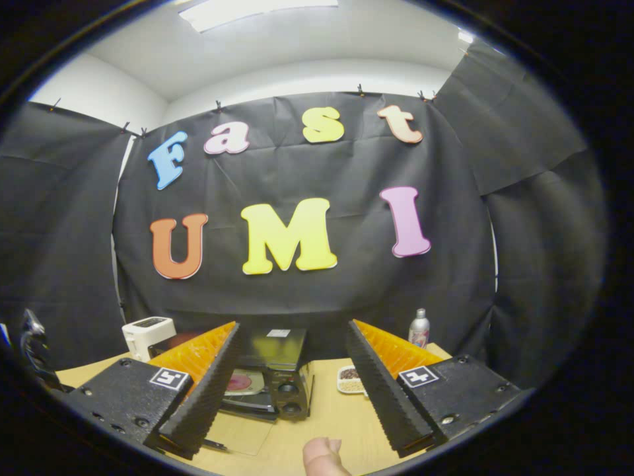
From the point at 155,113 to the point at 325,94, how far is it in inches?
64.36

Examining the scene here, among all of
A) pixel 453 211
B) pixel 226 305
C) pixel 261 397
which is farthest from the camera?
pixel 453 211

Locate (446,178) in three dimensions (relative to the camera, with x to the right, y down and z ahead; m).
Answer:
(0.607, -0.308, 0.808)

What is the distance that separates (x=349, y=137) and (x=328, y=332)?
0.921 meters

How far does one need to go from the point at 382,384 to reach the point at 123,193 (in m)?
1.247

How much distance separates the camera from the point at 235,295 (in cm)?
71.8

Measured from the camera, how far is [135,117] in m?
0.953

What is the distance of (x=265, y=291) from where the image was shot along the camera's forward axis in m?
0.730

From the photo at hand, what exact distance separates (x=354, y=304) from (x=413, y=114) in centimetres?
110.3

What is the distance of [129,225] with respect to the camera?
70.7cm

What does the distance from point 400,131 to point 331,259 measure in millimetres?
763

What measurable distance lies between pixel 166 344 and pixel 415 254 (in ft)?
2.784

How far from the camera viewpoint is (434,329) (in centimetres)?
71.3

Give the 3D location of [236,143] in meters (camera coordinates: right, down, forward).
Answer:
(-0.352, -0.495, 0.834)

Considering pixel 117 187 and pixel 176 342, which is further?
pixel 117 187

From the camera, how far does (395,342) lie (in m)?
0.111

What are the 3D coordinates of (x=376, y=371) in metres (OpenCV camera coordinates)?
(0.034, 0.076, 0.086)

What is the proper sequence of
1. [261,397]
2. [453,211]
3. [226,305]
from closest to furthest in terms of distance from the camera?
[261,397] → [226,305] → [453,211]

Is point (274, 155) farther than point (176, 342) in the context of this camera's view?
Yes

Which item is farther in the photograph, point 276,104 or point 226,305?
point 276,104

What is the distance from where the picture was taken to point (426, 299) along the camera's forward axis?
29.04 inches

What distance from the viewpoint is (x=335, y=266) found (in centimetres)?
75.9

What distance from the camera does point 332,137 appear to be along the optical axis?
33.49 inches
